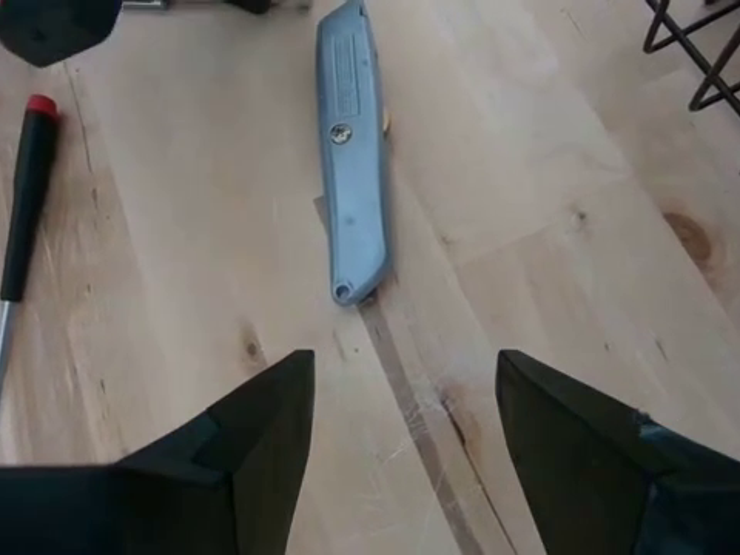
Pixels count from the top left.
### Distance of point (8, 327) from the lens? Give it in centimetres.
24 centimetres.

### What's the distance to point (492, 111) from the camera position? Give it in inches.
9 inches.

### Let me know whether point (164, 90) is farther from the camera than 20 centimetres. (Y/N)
Y.

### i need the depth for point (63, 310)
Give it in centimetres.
24 centimetres.

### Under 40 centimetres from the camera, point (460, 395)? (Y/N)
Y.

